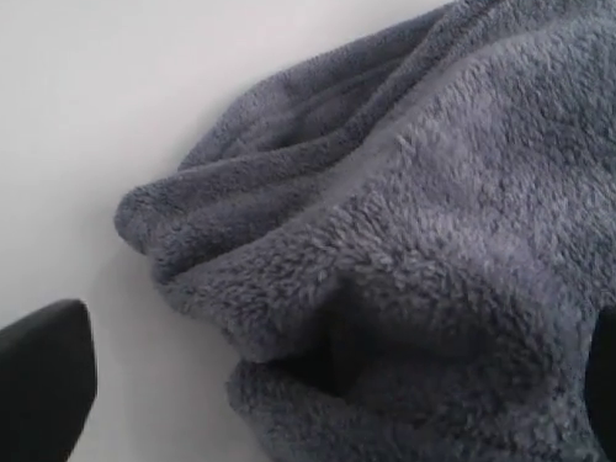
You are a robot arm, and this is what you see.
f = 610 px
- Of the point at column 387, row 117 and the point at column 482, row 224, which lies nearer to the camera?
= point at column 482, row 224
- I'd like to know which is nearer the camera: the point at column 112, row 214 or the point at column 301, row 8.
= point at column 112, row 214
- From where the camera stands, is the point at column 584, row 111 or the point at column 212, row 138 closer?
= point at column 584, row 111
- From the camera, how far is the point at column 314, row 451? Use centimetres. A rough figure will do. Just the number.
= 16
